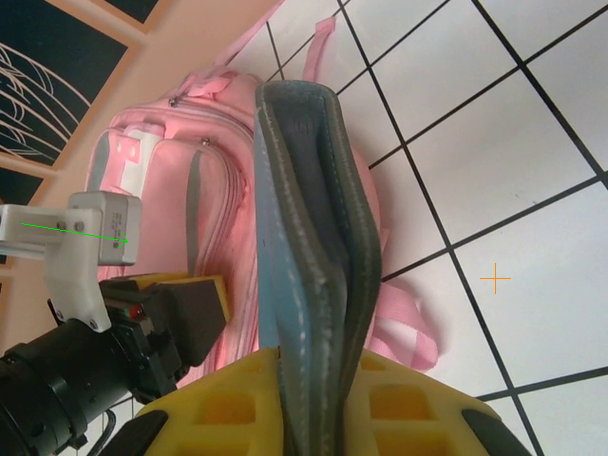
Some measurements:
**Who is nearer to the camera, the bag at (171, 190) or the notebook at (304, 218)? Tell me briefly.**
The nearer one is the notebook.

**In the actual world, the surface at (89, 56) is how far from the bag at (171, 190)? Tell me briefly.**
It comes to 346mm.

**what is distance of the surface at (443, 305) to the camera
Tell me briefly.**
Roughly 270mm.

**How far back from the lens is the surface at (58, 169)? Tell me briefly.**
Its depth is about 701mm.

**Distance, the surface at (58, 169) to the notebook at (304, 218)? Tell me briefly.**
It's about 798mm.

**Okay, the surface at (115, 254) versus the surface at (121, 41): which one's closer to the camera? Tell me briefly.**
Pretty sure it's the surface at (115, 254).

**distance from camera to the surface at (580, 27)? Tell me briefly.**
The camera is 248mm from the surface at (580, 27).

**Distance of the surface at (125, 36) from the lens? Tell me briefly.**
516mm or so.

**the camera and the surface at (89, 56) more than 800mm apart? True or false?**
False.

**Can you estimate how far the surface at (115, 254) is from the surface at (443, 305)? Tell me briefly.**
The distance is about 220mm.

